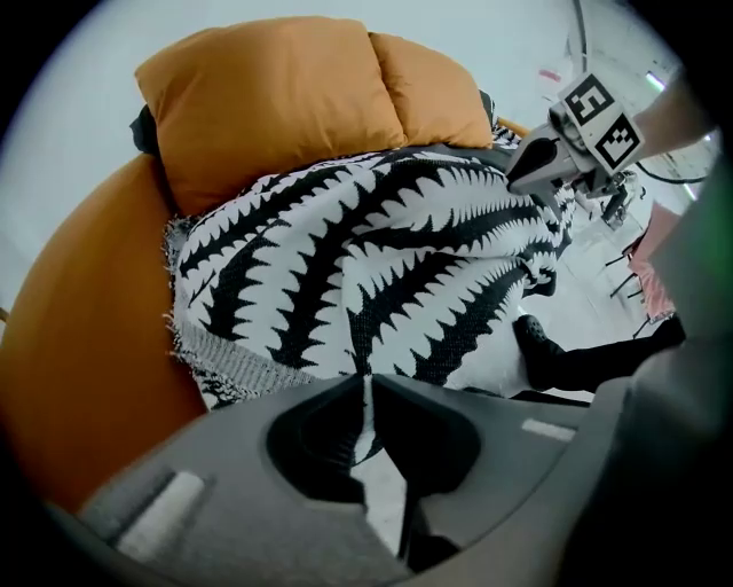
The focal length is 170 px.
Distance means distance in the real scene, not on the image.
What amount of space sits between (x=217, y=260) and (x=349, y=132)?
12.83 inches

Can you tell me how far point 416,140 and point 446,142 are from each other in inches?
5.37

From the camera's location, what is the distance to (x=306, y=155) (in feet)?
0.845

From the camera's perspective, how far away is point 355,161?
0.298 meters

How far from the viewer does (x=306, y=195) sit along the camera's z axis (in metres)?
0.183

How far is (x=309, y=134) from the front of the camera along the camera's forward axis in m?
0.233

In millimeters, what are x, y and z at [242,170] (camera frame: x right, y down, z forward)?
(-203, -197, 213)

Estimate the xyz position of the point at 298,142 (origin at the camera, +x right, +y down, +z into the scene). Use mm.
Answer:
(-116, -254, 232)

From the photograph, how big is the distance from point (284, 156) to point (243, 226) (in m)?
0.166

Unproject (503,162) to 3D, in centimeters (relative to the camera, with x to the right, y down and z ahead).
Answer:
(45.0, -42.0, 39.7)

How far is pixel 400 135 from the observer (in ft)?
1.091

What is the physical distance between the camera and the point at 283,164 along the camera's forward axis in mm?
248

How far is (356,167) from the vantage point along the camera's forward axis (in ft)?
0.604

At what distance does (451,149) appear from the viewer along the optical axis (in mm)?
403

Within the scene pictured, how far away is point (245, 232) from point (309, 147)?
8.05 inches

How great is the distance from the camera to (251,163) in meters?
0.214

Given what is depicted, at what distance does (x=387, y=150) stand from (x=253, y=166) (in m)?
0.291
